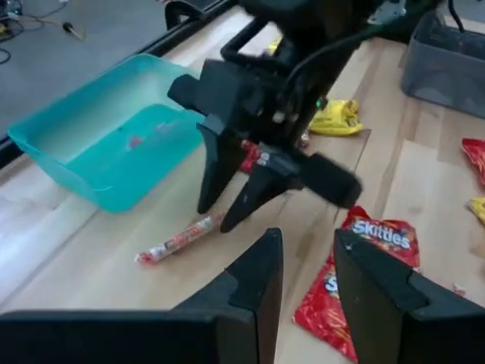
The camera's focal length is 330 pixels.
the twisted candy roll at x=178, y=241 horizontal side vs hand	Left.
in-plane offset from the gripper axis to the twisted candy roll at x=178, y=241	10.5 cm left, 9.8 cm down.
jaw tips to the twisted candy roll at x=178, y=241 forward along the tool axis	17.2 cm.
